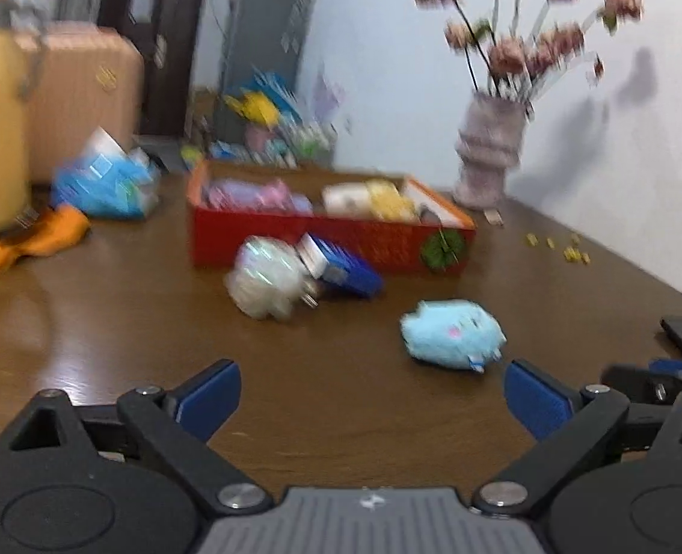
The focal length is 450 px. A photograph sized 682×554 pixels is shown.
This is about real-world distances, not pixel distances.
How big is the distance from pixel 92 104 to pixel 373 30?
1649 mm

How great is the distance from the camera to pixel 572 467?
63 millimetres

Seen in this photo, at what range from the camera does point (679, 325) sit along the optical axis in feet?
1.53

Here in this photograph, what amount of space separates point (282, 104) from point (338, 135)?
596 mm

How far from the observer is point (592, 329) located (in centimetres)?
46.6

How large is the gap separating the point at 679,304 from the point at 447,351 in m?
0.52

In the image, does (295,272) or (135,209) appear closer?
(295,272)

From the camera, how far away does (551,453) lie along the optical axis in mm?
69

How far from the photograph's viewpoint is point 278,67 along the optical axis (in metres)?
2.98

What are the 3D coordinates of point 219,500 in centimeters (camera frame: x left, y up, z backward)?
(1.9, -3.4, -6.1)

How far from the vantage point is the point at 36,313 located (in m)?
0.33

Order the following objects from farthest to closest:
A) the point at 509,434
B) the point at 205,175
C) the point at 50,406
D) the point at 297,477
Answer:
the point at 205,175 → the point at 509,434 → the point at 297,477 → the point at 50,406

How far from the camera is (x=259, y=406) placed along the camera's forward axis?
29.4 centimetres

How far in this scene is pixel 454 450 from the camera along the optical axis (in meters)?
0.28

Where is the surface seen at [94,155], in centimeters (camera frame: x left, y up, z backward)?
(34.1, 16.0, -53.3)

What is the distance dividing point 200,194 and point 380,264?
0.716ft

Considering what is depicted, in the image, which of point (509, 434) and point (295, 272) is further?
point (295, 272)

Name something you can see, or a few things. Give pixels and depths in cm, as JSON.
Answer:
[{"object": "blue carton", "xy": [344, 265], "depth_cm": 42.5}, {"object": "red box", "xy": [331, 234], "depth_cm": 47.2}, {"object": "light blue plush toy", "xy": [452, 334], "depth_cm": 35.6}]
